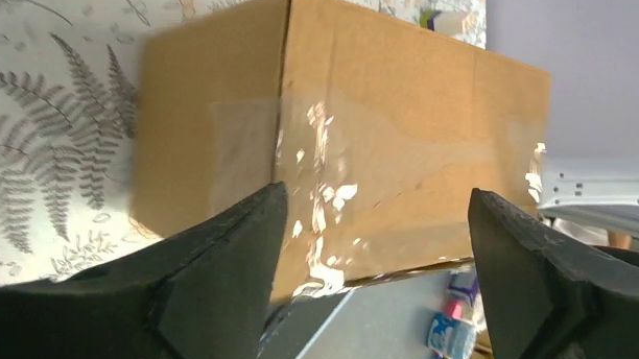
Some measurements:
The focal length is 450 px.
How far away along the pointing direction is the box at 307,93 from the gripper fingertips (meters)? 0.03
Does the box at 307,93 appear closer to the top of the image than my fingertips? yes
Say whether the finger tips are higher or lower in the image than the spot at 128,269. higher
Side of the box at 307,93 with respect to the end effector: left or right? left
